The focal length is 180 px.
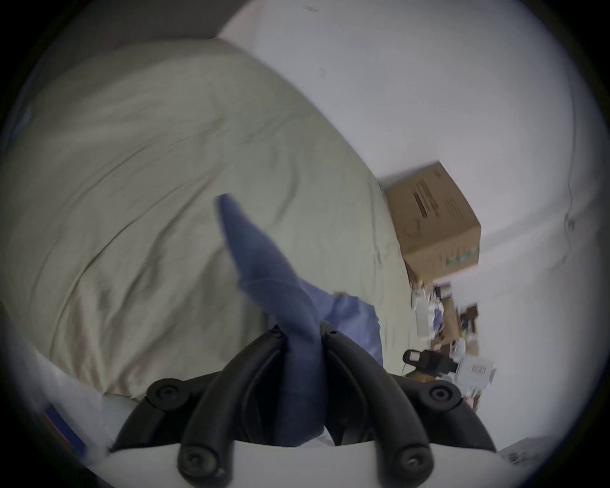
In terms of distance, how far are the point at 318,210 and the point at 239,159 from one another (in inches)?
8.26

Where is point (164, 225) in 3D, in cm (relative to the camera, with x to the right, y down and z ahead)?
(-16.1, -2.2, 16.4)

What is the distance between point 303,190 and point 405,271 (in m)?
0.775

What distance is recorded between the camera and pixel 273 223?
29.6 centimetres

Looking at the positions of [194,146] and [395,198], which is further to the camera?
[395,198]

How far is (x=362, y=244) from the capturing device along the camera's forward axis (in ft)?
1.751

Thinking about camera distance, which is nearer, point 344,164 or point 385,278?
point 385,278

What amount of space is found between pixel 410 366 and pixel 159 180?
92.7 cm

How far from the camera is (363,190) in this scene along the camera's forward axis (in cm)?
77.0

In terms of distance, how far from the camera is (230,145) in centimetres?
27.7

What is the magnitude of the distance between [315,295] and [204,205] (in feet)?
0.730

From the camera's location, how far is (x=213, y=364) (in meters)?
0.153

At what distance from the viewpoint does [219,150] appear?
255 millimetres

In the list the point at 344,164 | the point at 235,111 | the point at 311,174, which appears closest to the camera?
the point at 235,111

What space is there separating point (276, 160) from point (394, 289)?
2.004ft

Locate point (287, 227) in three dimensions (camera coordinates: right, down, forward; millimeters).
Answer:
(-32, -31, 317)

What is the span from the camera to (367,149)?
1.008 meters

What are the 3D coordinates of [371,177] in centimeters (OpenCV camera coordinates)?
(42.9, -43.6, 106.6)

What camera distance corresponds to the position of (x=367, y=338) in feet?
1.205

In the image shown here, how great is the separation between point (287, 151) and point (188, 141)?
248mm

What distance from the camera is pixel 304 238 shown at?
341mm

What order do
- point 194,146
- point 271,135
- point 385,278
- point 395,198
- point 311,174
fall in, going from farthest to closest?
point 395,198 > point 385,278 > point 311,174 > point 271,135 > point 194,146

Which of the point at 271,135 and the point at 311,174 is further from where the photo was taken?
the point at 311,174
